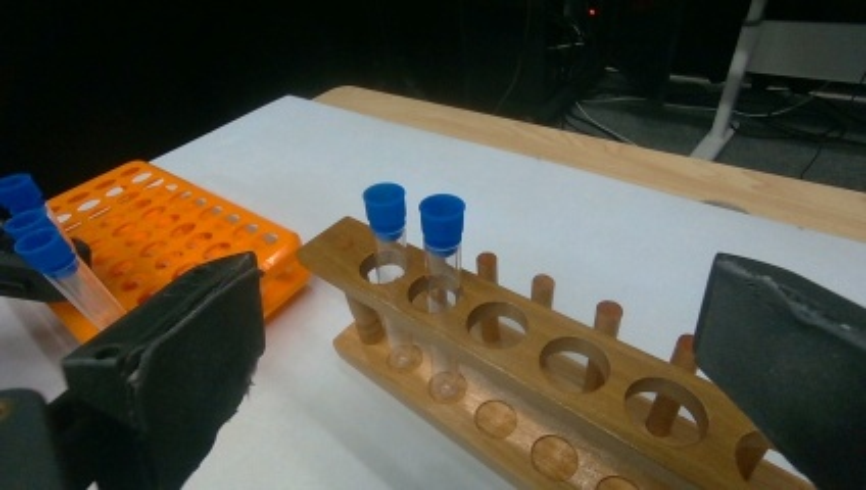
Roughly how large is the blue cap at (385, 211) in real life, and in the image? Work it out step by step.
Physical size ≈ 2.2 cm
Edges: (382, 182), (389, 239)
Apparent size = √((389 - 382)² + (239 - 182)²) = 57 px
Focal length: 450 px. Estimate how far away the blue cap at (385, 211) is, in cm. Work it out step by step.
Distance = focal length × physical size / apparent size = 450 × 2.2 / 57 = 17.4 cm
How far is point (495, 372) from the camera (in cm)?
15.3
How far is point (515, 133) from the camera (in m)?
0.502
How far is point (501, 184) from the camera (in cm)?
39.0
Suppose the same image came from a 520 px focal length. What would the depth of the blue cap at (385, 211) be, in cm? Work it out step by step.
Distance = focal length × physical size / apparent size = 520 × 2.2 / 57 = 20.1 cm
